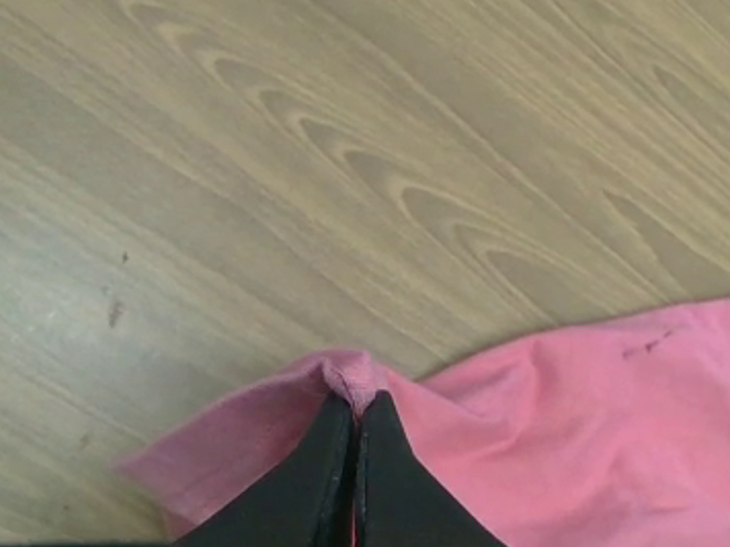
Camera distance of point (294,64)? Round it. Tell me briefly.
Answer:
41cm from the camera.
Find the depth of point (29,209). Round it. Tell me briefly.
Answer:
Maybe 36cm.
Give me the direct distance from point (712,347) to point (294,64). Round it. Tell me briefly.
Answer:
I get 29cm.
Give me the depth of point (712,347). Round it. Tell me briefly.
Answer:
46cm, roughly.
